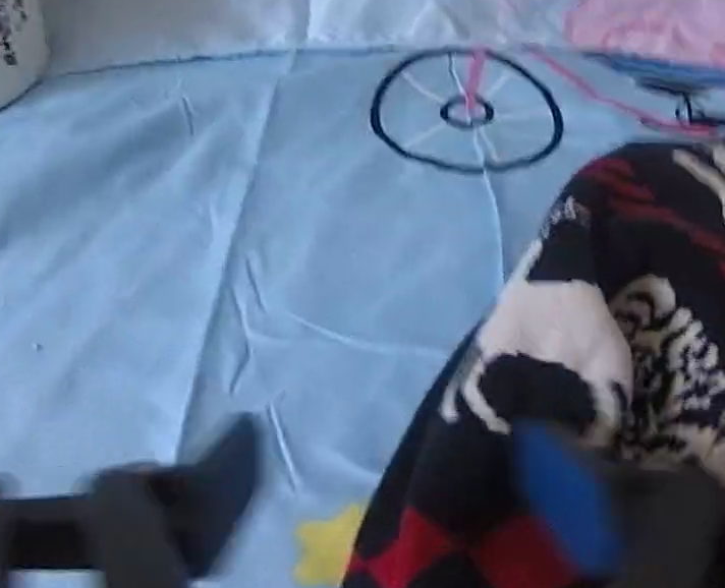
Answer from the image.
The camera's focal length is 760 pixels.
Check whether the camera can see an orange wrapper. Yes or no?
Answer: no
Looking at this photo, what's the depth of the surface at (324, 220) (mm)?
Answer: approx. 255 mm
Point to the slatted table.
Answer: no slatted table in view
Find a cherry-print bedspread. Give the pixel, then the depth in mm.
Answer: cherry-print bedspread not found
